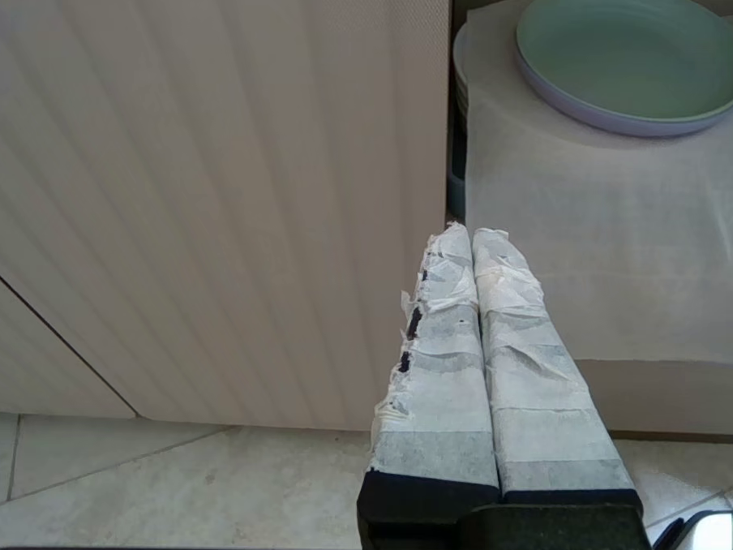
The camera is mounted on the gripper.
**Question:** Taking point (263, 364) as the closer one, how much farther is the tiled floor at (109, 483)?
**Answer:** ~0.18 metres

**Question:** hey which is further back, the pale ribbed cabinet door at (175, 182) or point (439, 105)
**Answer:** the pale ribbed cabinet door at (175, 182)

**Question:** If you stretched a string from point (477, 163) straight to the tiled floor at (109, 483), how long would it be?
**Answer:** ~0.68 metres

**Question:** What's the range from the camera to point (709, 238)?
**Answer:** ~0.39 metres

**Question:** Depth to point (477, 163), please.
**Answer:** ~0.40 metres

**Question:** Is the camera more than 0.7 metres away from point (692, 156)? Return a boolean.
**Answer:** false

**Question:** distance camera point (203, 122)
**Answer:** ~0.34 metres

**Question:** depth from camera for point (156, 525)
**Answer:** ~0.73 metres

